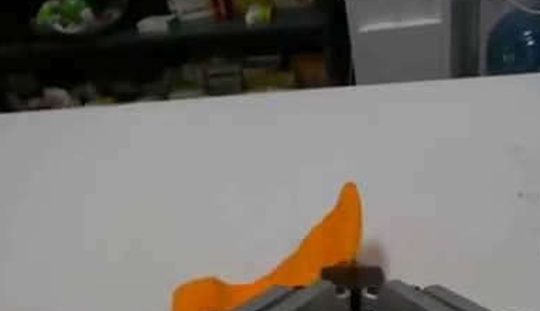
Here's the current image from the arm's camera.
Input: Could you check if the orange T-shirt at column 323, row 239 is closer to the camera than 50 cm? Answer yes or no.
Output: yes
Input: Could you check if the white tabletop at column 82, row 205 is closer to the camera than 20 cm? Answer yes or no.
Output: no
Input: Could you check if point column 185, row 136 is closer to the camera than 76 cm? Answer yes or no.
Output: yes
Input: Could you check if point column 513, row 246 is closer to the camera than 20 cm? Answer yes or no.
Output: no
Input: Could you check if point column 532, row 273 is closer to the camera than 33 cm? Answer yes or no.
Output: yes
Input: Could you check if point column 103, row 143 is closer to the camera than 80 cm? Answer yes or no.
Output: yes
